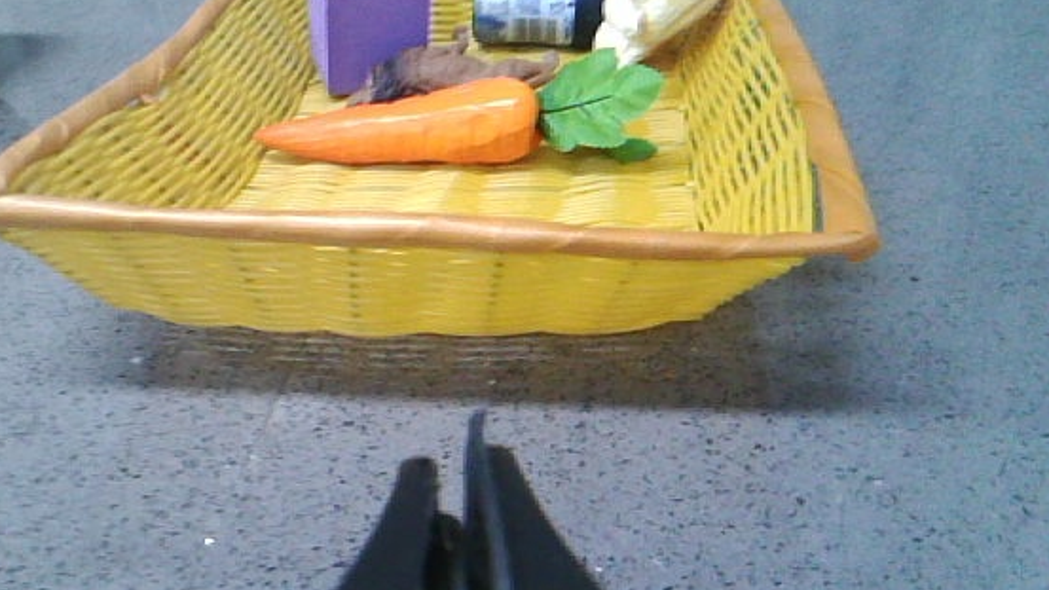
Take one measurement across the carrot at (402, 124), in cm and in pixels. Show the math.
True size: about 13.8 cm
Endpoints: (258, 131), (535, 118)
Size in the image = sqrt((535 - 258)^2 + (131 - 118)^2) = 277 px
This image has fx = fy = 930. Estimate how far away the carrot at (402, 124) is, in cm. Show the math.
Depth = focal length * true size / size in the image = 930 * 13.8 / 277 = 46.3 cm
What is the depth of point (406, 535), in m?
0.092
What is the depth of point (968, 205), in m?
0.419
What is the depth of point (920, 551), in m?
0.265
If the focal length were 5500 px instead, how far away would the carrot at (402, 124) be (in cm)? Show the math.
Depth = focal length * true size / size in the image = 5500 * 13.8 / 277 = 274.0 cm
